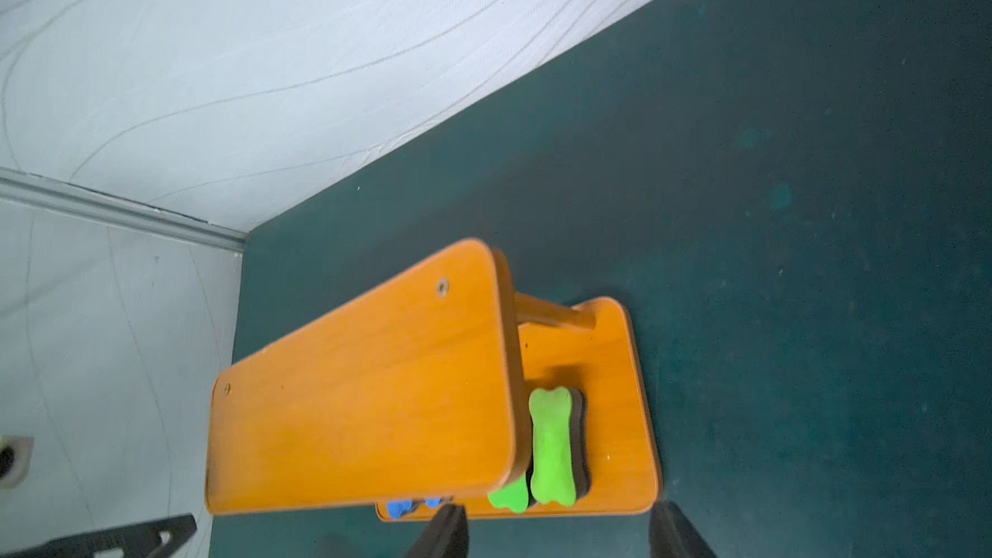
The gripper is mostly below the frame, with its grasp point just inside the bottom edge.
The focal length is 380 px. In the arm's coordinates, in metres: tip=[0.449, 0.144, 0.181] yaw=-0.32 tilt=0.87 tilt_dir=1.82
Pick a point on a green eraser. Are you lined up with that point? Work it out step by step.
Green eraser: pixel (557, 409)
Where the gripper would land if it went straight down: (701, 466)
Error right in the image ≈ -0.084 m
Error up in the image ≈ 0.031 m
Image right, in the arm's axes = (cos(yaw), sin(yaw)) = (cos(-0.32), sin(-0.32)) = (0.949, -0.315)
Image up, in the arm's axes = (-sin(yaw), cos(yaw)) = (0.315, 0.949)
Move = error right × image right + error up × image up = -0.084 × (0.949, -0.315) + 0.031 × (0.315, 0.949) = (-0.070, 0.056) m
Goal = tip + move = (0.449, 0.144) + (-0.070, 0.056) = (0.379, 0.200) m
Length of the move = √((-0.070)² + 0.056²) = 0.090 m
Lined up (within 0.02 m)? 0.090 ≥ 0.02, so no
